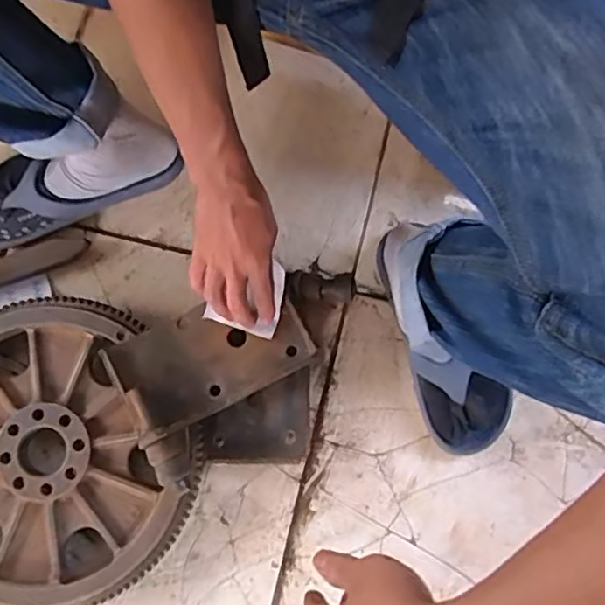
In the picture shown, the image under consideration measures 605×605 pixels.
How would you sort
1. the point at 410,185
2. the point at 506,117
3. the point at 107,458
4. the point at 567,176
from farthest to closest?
the point at 410,185 > the point at 107,458 > the point at 506,117 > the point at 567,176

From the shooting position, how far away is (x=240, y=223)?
54.8 cm

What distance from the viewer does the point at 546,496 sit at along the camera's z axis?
0.662 meters

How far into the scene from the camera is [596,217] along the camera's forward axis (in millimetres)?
267

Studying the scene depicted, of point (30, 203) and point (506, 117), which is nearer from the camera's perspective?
point (506, 117)

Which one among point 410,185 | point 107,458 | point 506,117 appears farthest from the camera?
point 410,185

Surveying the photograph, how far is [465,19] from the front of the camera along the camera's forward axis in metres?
0.366

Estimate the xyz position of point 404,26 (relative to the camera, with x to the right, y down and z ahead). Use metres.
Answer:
(0.067, -0.182, 0.402)

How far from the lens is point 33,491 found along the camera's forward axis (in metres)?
0.630

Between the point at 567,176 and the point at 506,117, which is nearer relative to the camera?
the point at 567,176

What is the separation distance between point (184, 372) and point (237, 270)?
138 mm

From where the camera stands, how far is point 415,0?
39.7 cm

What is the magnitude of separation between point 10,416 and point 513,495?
545 mm

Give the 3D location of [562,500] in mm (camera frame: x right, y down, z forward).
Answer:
(283, 216, 663)

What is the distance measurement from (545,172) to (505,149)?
0.036 m

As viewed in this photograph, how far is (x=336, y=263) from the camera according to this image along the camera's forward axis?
0.703 meters

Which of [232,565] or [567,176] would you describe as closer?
[567,176]

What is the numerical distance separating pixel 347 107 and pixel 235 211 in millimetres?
266

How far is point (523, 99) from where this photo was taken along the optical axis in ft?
1.051

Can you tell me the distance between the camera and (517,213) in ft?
1.018

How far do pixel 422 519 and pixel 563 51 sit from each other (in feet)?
1.643

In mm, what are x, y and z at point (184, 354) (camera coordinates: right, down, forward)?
(-125, 55, 642)

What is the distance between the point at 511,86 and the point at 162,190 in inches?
18.86
